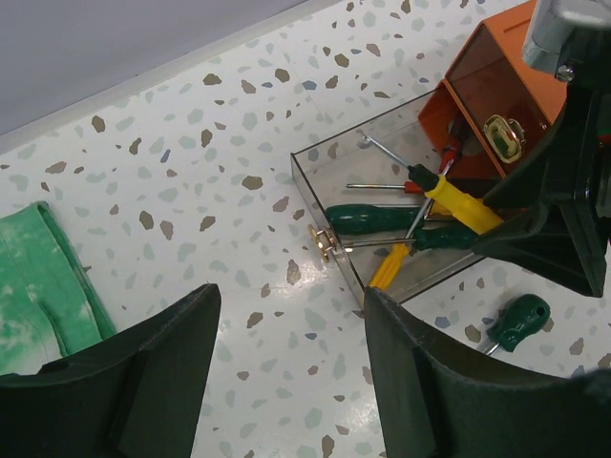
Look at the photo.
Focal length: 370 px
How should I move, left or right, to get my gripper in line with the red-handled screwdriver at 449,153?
right

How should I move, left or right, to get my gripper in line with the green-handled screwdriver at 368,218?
right

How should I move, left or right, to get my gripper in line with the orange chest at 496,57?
right

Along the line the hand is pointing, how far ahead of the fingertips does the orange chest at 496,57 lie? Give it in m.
0.197

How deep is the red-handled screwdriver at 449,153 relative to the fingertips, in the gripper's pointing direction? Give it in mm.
228

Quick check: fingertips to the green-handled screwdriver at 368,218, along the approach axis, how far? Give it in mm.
165

